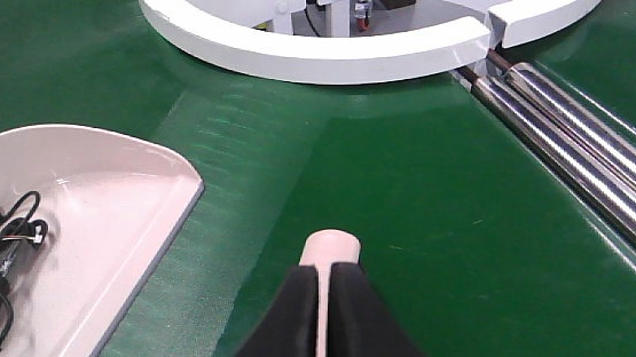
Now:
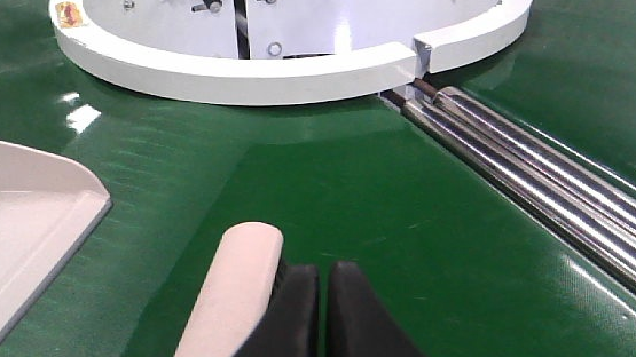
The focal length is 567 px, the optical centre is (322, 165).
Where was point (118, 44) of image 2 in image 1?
[199, 17]
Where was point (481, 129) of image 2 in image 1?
[552, 113]
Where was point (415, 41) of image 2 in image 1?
[490, 15]
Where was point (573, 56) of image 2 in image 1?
out of view
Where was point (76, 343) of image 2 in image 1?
[184, 322]
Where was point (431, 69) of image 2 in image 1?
[505, 43]
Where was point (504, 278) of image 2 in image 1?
[563, 280]
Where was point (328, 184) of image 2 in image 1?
[398, 173]
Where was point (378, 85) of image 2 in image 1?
[450, 63]
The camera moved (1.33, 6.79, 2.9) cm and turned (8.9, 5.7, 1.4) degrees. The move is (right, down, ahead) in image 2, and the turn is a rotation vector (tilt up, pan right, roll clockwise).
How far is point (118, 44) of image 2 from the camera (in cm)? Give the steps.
In image 1: (199, 17)
Lens distortion: small
With the camera's turn undone = (199, 17) rotated by (-8.9, -5.7, -1.4) degrees = (140, 109)
Disparity in y = 109 - 44 = 65 px
Pixels from centre = 109 - 165 = -56 px
Depth = (focal length * move down - pixels from centre * move ahead) / disparity = (567 * 6.79 - (-56) * 2.9) / 65 = (3849.93 - (-162.4)) / 65 = 4012.33 / 65 = 61.7 cm
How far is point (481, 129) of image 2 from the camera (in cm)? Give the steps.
In image 1: (552, 113)
Lens distortion: small
With the camera's turn undone = (552, 113) rotated by (-8.9, -5.7, -1.4) degrees = (488, 197)
Disparity in y = 197 - 129 = 68 px
Pixels from centre = 197 - 165 = 32 px
Depth = (focal length * move down - pixels from centre * move ahead) / disparity = (567 * 6.79 - 32 * 2.9) / 68 = (3849.93 - 92.8) / 68 = 3757.13 / 68 = 55.3 cm
